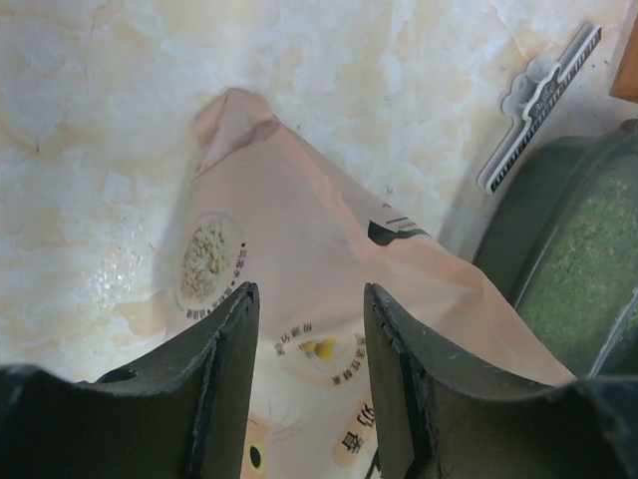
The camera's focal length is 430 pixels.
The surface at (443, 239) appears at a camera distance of 344mm.
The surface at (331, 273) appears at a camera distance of 175mm.
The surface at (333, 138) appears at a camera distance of 272mm.
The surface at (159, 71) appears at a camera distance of 216mm.
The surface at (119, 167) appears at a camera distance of 223mm.
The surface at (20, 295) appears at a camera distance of 223mm.
